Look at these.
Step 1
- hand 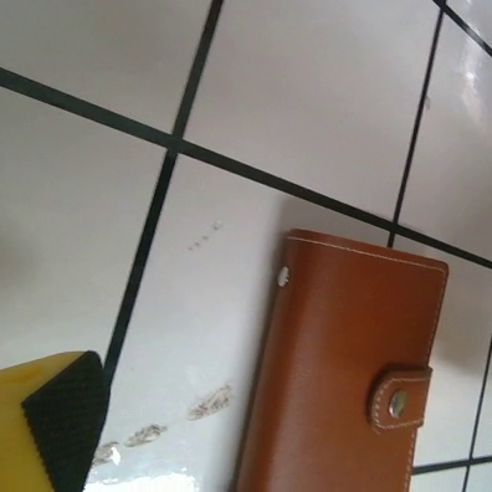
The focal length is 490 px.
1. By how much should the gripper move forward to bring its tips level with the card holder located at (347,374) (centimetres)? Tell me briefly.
5.0 centimetres along the approach axis.
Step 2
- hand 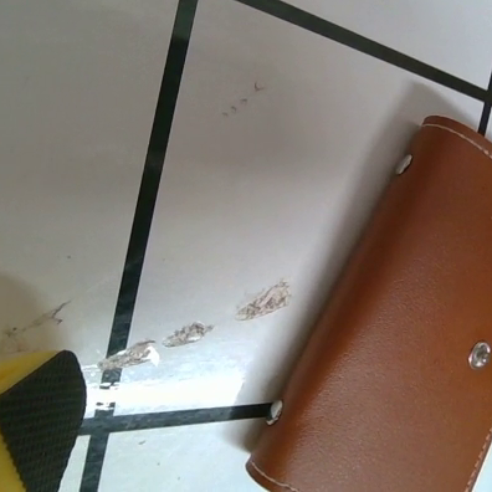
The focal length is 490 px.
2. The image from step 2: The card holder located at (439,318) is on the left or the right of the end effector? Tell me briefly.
The card holder located at (439,318)? right.
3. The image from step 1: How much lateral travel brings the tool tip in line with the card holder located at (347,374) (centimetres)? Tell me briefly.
Maybe 1.0 centimetres right.
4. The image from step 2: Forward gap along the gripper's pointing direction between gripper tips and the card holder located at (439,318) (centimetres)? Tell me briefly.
Close to 3.8 centimetres.
